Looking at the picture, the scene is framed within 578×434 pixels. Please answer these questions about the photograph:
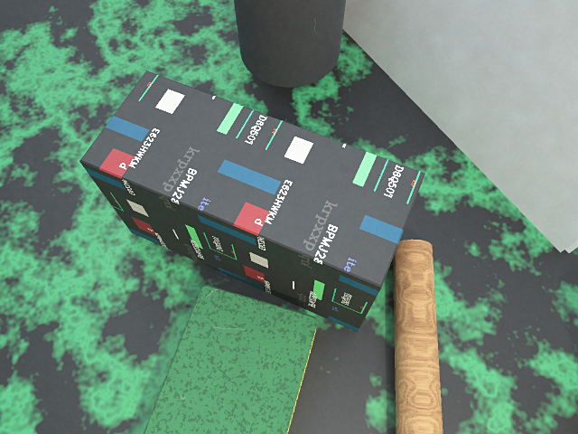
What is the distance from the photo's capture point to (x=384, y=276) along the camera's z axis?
0.22m

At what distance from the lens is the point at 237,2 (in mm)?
341

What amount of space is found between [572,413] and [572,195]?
0.13 meters

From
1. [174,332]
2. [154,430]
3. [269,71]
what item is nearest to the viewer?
[154,430]

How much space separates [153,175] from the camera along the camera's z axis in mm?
246

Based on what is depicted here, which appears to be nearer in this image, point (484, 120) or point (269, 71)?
point (484, 120)

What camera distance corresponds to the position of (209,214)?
237 mm

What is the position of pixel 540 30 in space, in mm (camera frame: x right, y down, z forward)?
(129, -95, 252)

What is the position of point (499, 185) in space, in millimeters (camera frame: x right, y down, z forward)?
(147, -22, 343)

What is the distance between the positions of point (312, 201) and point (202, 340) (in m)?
0.10

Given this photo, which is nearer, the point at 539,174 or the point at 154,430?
the point at 154,430

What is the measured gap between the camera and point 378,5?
0.35 metres

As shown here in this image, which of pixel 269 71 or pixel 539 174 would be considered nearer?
pixel 539 174

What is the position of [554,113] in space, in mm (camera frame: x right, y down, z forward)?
(146, -57, 271)

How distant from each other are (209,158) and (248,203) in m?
0.03

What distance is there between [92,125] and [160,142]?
0.15 metres

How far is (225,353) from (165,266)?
0.284 ft

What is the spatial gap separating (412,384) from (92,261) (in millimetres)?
214

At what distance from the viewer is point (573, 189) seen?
11.34 inches

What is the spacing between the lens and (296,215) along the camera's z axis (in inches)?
9.28

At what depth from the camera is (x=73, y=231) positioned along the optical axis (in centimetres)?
33.4

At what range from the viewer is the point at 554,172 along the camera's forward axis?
0.29 m

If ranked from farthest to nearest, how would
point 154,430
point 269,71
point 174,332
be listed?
point 269,71
point 174,332
point 154,430
